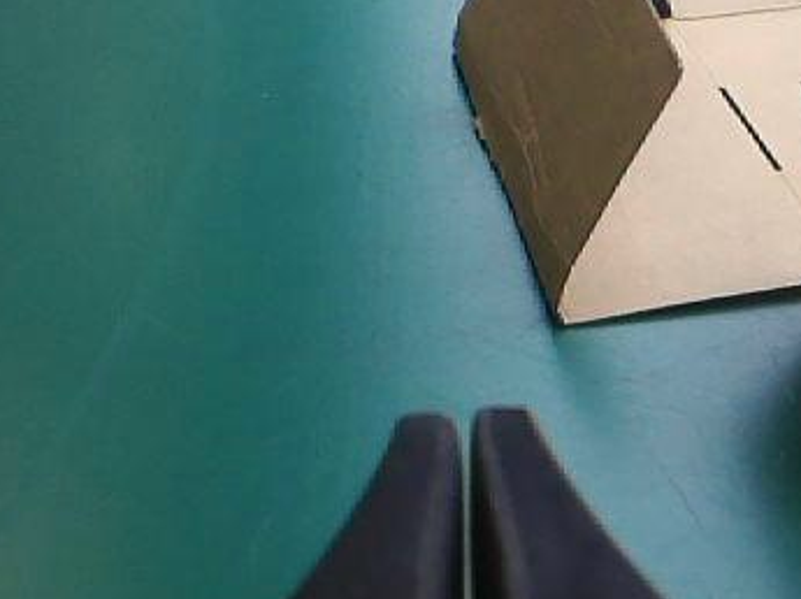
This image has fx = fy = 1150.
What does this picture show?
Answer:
A piece of folded brown cardboard, possibly an unfolded box, lies on a green-blue surface in front of two dark gripper fingers.
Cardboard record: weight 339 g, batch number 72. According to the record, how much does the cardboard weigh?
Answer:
The cardboard weighs 339 g.
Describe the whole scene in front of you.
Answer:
You are looking down at a smooth green-blue surface, with the two dark fingers of your gripper at the bottom of the view. At the upper right is a folded piece of cardboard with one flap standing up and a dark slit in its flat part. The left side of the surface is empty, and there is a dark area at the right edge.
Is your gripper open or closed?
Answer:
Closed, or very nearly so.
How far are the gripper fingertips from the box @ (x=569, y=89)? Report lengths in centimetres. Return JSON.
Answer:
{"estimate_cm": 29.4}
